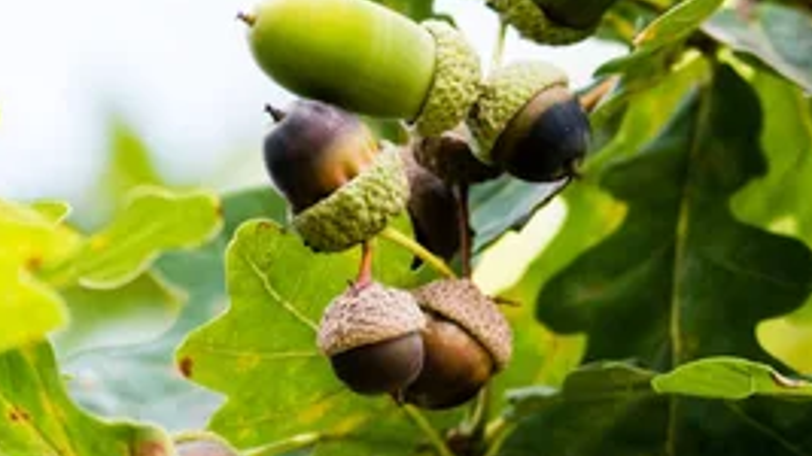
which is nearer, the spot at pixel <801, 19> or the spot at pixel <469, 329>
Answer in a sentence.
Pretty sure it's the spot at pixel <469, 329>.
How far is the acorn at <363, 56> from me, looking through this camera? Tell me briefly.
416 mm.
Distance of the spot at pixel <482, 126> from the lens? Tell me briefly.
Looks like 428 mm.
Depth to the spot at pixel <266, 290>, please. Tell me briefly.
Maybe 430 mm.
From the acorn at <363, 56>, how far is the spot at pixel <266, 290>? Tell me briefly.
Looks like 35 mm.
